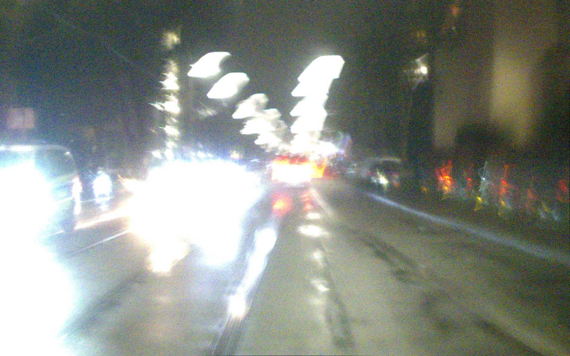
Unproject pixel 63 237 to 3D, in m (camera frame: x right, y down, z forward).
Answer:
(-4.03, 1.15, 18.70)

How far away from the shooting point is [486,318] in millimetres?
9784

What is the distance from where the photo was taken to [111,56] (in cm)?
5191

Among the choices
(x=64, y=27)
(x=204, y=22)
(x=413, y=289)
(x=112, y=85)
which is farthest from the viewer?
(x=204, y=22)

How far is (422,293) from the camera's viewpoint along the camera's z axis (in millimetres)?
11431

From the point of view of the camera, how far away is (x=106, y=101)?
51.2 metres

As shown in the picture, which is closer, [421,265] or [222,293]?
[222,293]

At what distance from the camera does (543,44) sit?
174 ft

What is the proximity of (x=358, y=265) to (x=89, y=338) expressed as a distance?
6.38m

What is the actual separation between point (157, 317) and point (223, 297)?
138cm

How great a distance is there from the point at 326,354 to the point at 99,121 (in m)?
45.0

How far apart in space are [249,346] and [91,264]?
6819 mm

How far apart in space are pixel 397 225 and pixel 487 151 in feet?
46.5

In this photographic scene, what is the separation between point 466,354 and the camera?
772 centimetres

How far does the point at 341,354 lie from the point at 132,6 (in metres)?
45.4

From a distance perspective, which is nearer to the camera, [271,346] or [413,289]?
[271,346]

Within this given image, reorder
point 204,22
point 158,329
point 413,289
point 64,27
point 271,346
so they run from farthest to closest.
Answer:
1. point 204,22
2. point 64,27
3. point 413,289
4. point 158,329
5. point 271,346

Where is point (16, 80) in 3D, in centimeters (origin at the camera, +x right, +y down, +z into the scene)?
(-869, -303, 3312)

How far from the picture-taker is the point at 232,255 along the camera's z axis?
15.8 meters

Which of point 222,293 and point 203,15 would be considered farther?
point 203,15

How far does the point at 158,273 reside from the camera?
1311 centimetres

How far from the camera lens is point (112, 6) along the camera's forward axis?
169 ft

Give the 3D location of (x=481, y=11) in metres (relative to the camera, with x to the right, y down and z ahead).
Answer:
(14.65, -11.93, 75.09)
